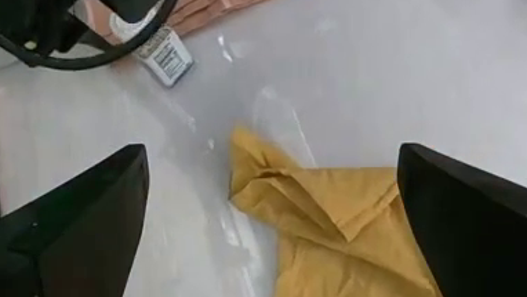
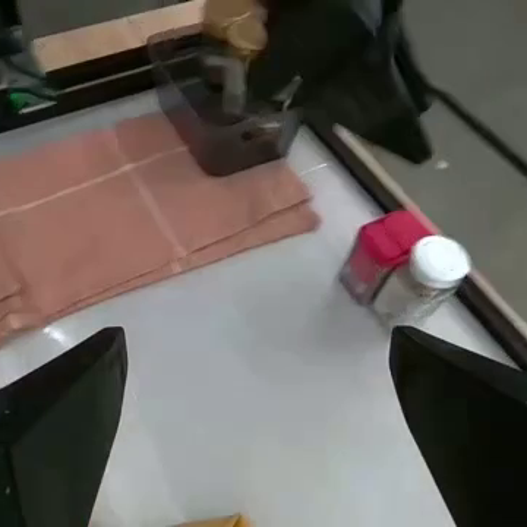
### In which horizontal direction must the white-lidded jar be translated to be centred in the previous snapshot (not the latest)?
right

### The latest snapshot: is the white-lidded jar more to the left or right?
right

